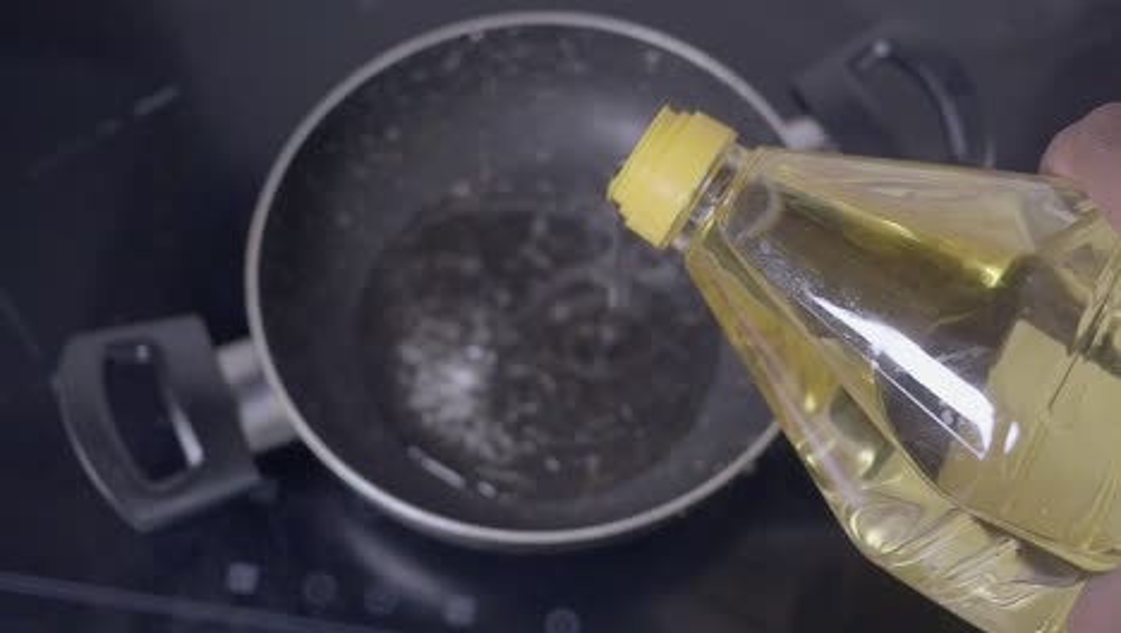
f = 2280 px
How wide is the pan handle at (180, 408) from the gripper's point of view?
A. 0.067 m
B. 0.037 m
A
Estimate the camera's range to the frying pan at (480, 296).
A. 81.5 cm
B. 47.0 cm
A
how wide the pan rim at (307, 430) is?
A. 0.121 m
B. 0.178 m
B
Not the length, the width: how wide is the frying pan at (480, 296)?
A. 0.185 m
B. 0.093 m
A
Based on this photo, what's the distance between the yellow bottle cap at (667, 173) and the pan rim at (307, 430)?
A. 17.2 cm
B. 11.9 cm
A
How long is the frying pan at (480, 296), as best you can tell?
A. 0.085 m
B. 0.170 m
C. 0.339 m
C
